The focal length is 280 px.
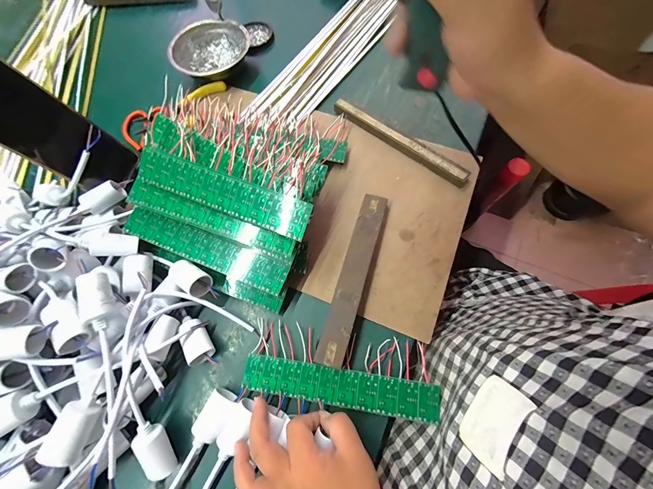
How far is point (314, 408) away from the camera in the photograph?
291mm

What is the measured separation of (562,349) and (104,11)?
2.706 ft

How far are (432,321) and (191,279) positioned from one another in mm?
271

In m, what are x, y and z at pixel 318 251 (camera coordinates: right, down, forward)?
(-0.010, 0.009, 0.352)

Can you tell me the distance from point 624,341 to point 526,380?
0.065 metres

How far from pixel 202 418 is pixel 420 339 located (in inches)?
9.43

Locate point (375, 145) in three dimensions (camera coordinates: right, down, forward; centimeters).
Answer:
(7.0, -14.0, 39.4)

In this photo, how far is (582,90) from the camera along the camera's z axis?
0.655 ft

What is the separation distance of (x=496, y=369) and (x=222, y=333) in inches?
11.03

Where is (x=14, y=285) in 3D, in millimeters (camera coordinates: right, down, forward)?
(-293, 38, 261)

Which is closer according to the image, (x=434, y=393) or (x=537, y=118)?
(x=537, y=118)

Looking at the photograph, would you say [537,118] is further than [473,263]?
No

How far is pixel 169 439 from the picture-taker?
0.283 metres

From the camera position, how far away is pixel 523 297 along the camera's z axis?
36.6 centimetres

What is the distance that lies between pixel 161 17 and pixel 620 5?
0.955m

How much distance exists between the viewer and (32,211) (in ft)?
1.267

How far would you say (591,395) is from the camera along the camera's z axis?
0.555ft

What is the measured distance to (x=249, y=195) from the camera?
0.283 meters

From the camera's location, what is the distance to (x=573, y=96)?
202mm

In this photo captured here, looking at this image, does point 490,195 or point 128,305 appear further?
point 490,195

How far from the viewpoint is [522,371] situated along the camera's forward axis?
0.683 feet

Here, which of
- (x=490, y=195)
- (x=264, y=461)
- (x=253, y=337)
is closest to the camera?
(x=264, y=461)

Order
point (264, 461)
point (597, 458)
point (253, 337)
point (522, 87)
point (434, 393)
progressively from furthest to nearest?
point (253, 337), point (434, 393), point (264, 461), point (522, 87), point (597, 458)
